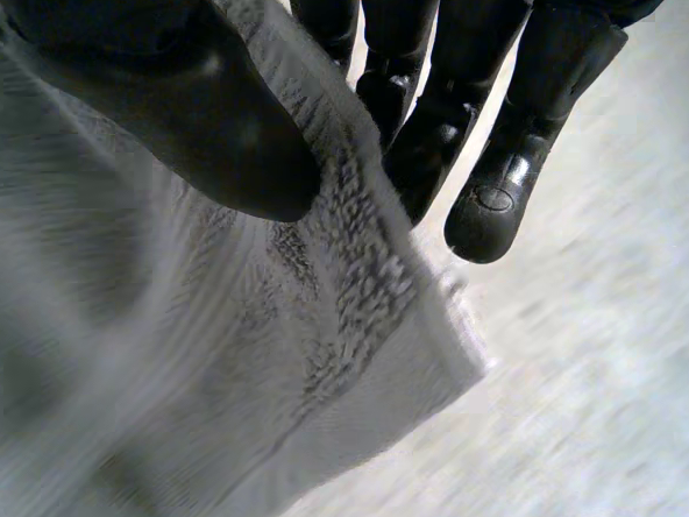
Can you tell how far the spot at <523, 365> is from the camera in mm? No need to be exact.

620 mm.

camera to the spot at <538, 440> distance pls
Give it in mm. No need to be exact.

598 mm.

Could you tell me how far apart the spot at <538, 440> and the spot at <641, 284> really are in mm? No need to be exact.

310 mm.

